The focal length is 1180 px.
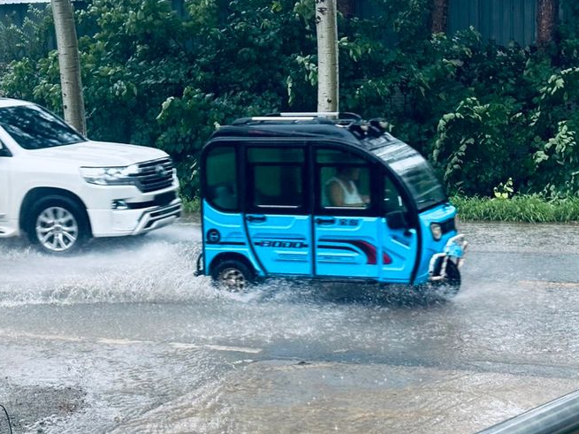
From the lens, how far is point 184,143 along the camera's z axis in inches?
798

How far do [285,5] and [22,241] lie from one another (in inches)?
316

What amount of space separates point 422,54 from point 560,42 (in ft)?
7.67

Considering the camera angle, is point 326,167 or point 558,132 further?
point 558,132

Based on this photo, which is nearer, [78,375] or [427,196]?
[78,375]

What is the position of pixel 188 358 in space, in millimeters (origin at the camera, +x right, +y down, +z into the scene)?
(-827, 1161, 9682)

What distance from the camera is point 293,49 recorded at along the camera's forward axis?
826 inches

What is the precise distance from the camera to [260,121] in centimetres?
1185

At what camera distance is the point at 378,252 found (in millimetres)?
11123

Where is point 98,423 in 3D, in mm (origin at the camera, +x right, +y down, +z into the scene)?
(-1298, 1406, 7988)

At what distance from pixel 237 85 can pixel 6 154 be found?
22.2ft

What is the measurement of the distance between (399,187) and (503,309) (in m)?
1.53

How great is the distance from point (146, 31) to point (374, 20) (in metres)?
4.00

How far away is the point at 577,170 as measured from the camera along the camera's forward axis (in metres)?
18.6

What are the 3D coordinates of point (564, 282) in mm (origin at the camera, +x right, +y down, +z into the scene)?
(2838, 677, 12324)

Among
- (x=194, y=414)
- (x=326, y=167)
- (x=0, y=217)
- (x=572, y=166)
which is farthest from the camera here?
(x=572, y=166)

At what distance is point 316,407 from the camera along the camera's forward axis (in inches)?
322

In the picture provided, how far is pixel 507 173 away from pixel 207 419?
41.2 ft

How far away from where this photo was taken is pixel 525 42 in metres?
21.1

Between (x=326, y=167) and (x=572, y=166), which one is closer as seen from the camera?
(x=326, y=167)

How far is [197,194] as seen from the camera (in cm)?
1975

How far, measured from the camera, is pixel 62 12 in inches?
682

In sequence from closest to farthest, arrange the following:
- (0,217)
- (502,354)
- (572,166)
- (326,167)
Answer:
(502,354)
(326,167)
(0,217)
(572,166)
